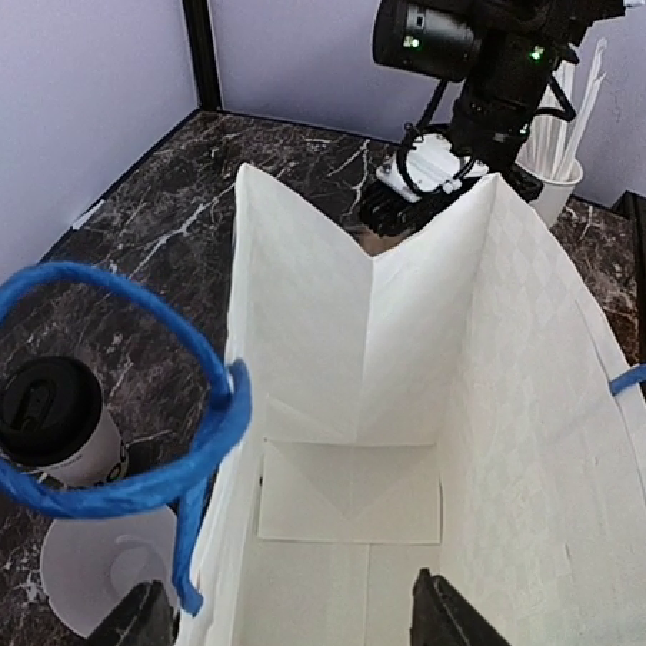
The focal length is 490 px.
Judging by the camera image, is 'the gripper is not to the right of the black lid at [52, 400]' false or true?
False.
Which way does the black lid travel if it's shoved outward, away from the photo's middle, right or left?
Left.
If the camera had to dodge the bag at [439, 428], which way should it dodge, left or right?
Left.
